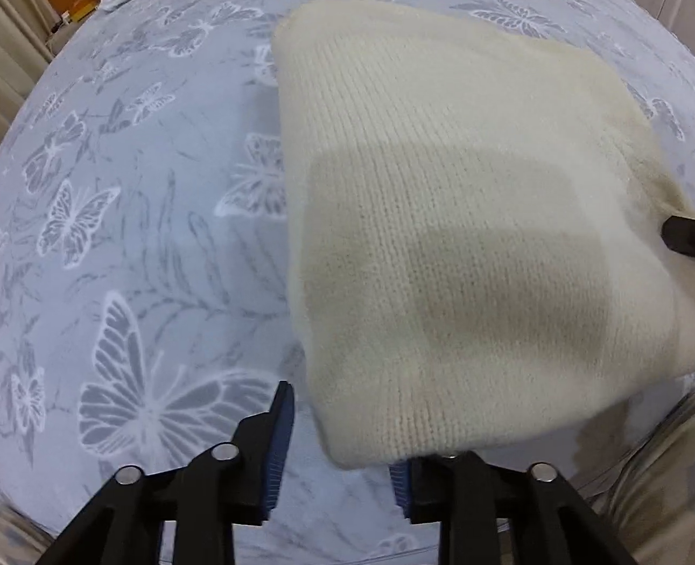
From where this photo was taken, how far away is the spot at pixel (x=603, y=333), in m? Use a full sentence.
The z-distance from the camera to the spot at pixel (x=603, y=333) is 0.080 m.
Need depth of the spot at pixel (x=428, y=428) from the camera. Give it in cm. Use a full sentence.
The spot at pixel (x=428, y=428) has a depth from the camera of 7.7 cm.
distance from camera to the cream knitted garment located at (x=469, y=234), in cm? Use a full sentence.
Along the camera's viewing axis, the cream knitted garment located at (x=469, y=234) is 8.2 cm out.
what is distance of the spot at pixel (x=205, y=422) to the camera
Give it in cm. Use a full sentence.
The spot at pixel (x=205, y=422) has a depth from the camera of 15.4 cm.
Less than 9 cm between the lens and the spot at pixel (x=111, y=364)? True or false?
False.
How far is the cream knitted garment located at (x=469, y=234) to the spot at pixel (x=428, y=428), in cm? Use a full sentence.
The segment joining the cream knitted garment located at (x=469, y=234) and the spot at pixel (x=428, y=428) has a length of 5.1 cm.
